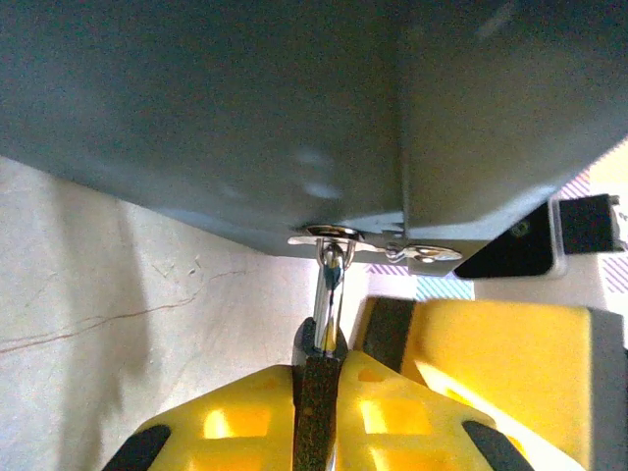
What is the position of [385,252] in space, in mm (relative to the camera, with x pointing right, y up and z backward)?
(22, -5, -113)

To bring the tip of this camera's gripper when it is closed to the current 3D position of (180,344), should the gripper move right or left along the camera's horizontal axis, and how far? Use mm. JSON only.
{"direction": "left", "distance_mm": 36}

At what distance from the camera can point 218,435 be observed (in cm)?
6.9

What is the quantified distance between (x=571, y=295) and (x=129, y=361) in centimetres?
15.1

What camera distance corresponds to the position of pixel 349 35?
33 mm

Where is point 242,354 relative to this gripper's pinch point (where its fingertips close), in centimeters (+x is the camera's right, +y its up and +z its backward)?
(-2.6, -1.1, -5.6)

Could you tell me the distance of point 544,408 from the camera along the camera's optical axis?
7.5cm

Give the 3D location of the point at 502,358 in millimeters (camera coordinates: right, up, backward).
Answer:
(40, -25, -78)

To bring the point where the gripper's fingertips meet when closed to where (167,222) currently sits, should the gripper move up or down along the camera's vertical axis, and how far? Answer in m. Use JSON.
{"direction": "up", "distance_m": 0.039}

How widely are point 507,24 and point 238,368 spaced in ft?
0.459

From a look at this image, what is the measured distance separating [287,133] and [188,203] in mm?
41

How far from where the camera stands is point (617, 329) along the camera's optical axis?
9.7 cm

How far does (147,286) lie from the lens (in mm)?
92

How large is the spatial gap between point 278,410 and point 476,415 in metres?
0.034

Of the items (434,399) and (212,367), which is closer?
(434,399)

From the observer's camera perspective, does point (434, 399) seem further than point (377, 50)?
Yes

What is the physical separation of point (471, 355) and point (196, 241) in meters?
0.077

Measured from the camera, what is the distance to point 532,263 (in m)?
0.150

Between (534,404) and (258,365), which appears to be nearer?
(534,404)

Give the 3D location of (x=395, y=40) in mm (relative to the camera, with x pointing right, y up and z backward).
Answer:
(8, 17, -33)

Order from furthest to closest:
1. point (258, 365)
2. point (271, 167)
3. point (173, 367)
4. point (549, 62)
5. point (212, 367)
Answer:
point (258, 365)
point (212, 367)
point (173, 367)
point (271, 167)
point (549, 62)

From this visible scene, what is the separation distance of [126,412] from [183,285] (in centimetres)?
3.4

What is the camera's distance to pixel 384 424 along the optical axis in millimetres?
72

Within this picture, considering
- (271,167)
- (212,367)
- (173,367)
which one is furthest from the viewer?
(212,367)

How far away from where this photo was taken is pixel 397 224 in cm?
8.3

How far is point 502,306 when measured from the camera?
0.270 feet

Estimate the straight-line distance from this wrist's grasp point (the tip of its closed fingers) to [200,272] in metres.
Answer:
0.046
